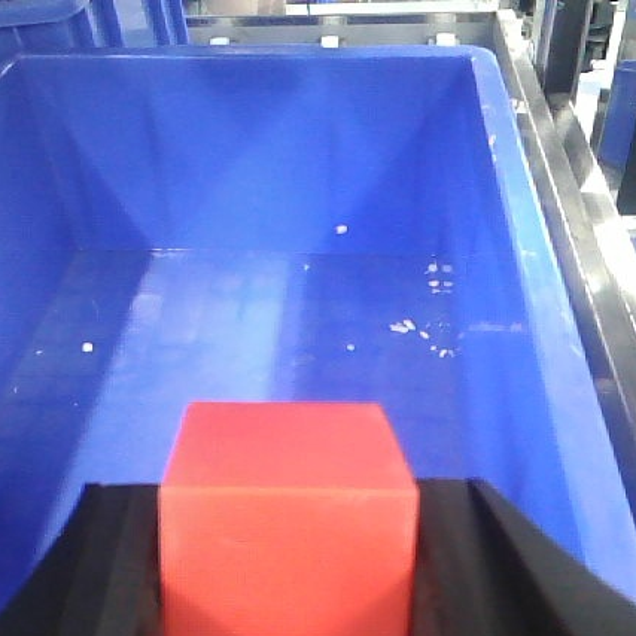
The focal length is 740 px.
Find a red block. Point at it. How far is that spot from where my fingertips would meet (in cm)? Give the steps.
Where the fingertips would meet: pixel (285, 517), depth ≈ 12.0 cm
Red block: pixel (291, 498), depth ≈ 9.9 cm
Forward = object depth - fingertip depth = 9.9 - 12.0 = -2.1 cm
Right of the fingertips ≈ 0.1 cm
Down from the fingertips ≈ -0.8 cm
Straight-line distance = sqrt(forward^2 + right^2 + down^2) = sqrt((-2.1)^2 + 0.1^2 + (-0.8)^2) = 2.2 cm
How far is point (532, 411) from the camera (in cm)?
29.3
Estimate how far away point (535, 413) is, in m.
0.290
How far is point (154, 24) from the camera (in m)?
0.729
